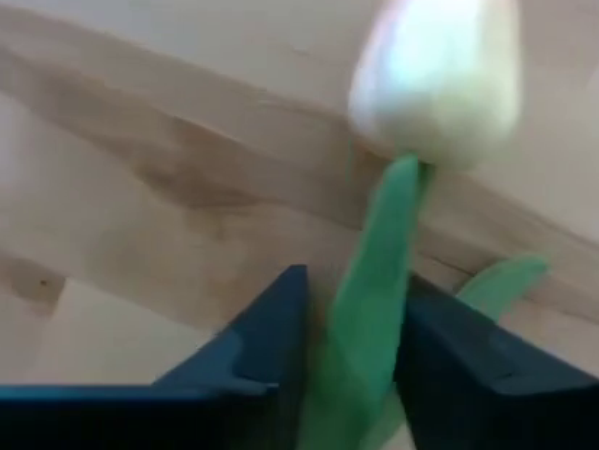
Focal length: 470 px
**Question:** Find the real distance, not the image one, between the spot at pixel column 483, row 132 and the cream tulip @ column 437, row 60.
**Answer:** 0.016 m

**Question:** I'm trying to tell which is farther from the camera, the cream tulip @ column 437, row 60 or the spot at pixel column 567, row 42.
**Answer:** The spot at pixel column 567, row 42

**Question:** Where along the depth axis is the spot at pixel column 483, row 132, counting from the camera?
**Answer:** 0.087 m

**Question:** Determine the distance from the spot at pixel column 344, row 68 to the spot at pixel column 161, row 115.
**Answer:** 0.043 m

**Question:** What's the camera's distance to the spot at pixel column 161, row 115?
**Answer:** 0.108 m

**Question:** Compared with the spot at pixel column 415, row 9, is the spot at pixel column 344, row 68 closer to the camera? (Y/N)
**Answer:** N

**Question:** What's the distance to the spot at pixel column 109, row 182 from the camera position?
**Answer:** 0.109 m

